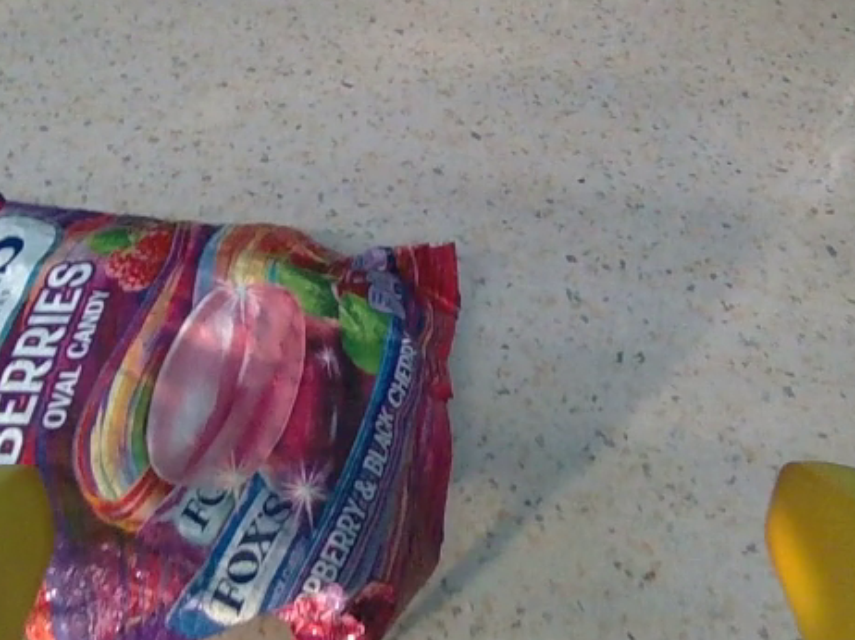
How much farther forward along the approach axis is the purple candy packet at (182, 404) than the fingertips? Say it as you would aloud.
six centimetres
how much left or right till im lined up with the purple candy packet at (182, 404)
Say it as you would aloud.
left five centimetres
